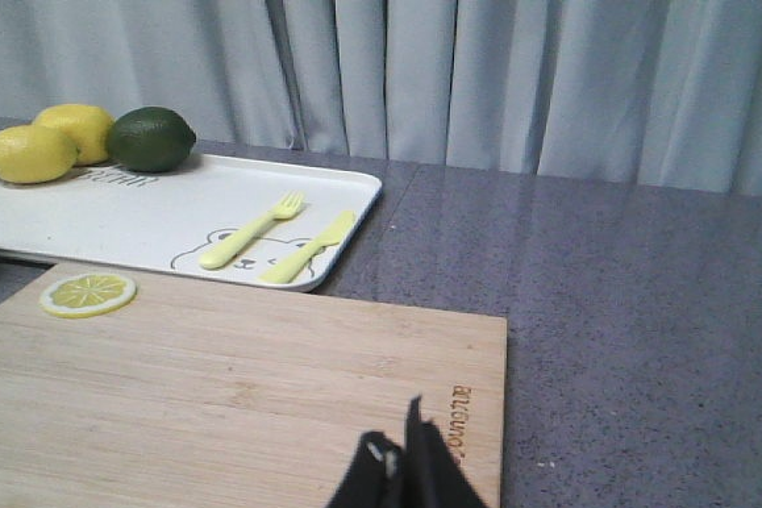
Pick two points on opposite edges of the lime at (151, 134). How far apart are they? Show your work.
True size ≈ 6.6 cm
Opposite edges: (151, 107), (151, 171)
Size in the image = 171 - 107 = 64 px
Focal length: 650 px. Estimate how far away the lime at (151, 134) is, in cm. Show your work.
Depth = focal length · true size / size in the image = 650 · 6.6 / 64 = 67.0 cm
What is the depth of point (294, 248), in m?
0.55
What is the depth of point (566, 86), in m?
0.71
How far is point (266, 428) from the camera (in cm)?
33.7
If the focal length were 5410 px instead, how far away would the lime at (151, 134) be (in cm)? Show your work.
Depth = focal length · true size / size in the image = 5410 · 6.6 / 64 = 557.9 cm
